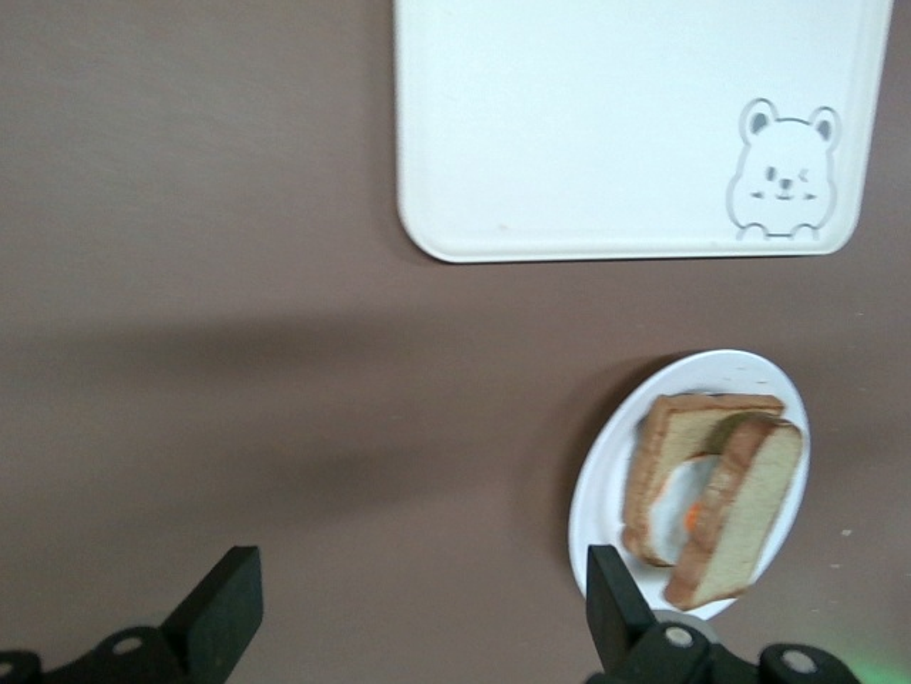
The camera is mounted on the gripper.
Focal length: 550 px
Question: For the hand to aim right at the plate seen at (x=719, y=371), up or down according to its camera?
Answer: Move the hand up.

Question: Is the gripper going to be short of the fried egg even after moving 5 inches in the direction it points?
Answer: yes

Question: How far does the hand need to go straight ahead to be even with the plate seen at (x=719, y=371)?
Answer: About 9.2 inches along the axis.

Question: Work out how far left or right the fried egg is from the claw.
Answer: For the fried egg: 6.5 inches to the right.

